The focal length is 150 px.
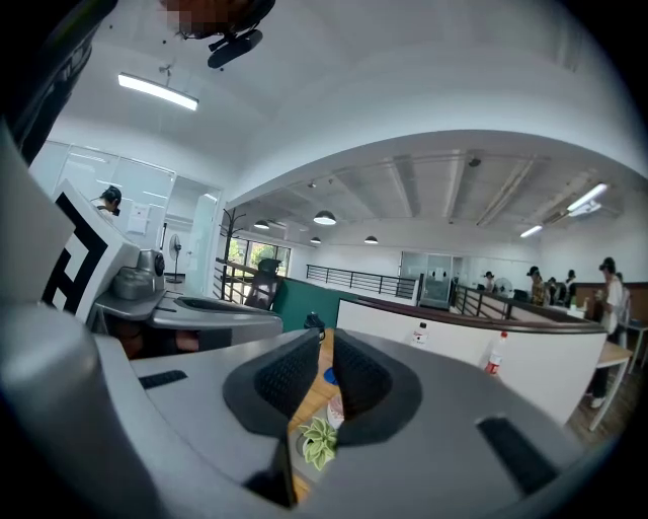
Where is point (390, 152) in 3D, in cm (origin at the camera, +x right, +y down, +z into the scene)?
(51.9, -84.2, 104.0)

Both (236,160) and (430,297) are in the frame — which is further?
(430,297)

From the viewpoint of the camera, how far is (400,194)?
405.7cm

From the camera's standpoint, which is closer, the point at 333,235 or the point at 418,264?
the point at 418,264

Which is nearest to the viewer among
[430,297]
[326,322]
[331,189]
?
[326,322]

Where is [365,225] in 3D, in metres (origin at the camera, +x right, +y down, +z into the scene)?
(1.648, -1.331, 6.256)

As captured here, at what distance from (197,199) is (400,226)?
654.1 cm

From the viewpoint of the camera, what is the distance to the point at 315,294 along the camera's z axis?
115.8 cm

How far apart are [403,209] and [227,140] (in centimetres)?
543.6

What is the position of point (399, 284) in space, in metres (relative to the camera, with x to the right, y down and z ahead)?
(2.903, 1.071, 5.654)

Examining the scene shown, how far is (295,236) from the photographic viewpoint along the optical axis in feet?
20.069

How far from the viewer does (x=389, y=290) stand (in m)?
5.810

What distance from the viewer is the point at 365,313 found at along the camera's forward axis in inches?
33.58

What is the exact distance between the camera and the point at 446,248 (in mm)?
4817

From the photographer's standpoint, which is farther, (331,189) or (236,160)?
(331,189)

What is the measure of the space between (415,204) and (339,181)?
2.583 m

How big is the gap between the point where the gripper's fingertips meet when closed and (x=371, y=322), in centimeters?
83.4

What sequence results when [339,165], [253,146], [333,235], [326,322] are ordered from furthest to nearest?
1. [333,235]
2. [253,146]
3. [339,165]
4. [326,322]

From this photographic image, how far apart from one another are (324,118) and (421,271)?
5.817 m

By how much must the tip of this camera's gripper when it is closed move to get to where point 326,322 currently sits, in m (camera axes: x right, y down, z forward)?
(0.012, 0.423, 0.953)

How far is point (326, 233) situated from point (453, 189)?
202.59 inches

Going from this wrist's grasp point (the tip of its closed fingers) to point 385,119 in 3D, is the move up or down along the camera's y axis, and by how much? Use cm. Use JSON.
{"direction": "up", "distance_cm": 117.4}

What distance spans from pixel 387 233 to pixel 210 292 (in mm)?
5961

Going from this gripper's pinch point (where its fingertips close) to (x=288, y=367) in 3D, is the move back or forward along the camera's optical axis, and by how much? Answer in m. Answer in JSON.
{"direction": "back", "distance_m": 0.039}

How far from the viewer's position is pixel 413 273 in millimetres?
5459

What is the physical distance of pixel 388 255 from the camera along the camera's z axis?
5.797m

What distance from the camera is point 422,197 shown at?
394.0 cm
